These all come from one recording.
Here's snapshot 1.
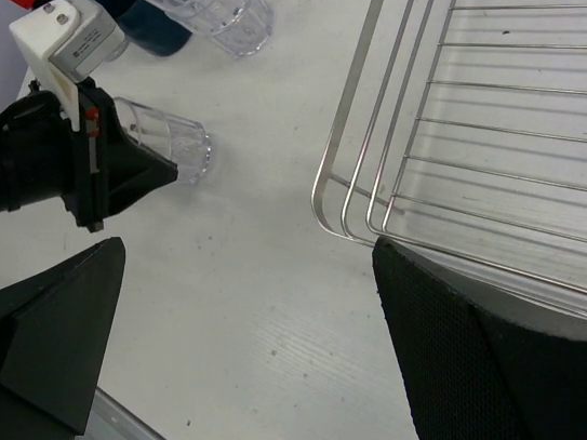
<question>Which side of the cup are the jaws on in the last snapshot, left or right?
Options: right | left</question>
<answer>right</answer>
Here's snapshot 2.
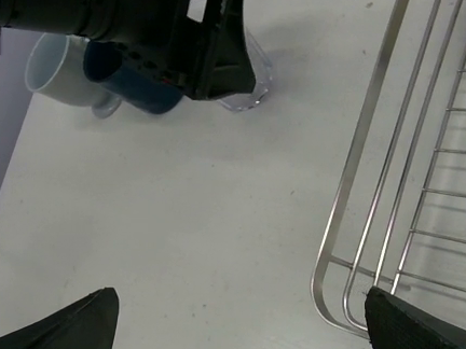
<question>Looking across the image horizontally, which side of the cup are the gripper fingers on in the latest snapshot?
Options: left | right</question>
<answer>right</answer>
